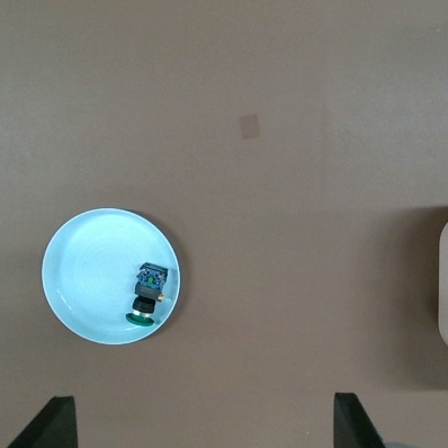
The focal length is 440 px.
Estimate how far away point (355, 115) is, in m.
0.553
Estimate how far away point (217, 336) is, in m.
0.600
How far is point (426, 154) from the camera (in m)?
0.557
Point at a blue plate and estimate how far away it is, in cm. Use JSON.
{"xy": [86, 278], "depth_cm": 59.2}
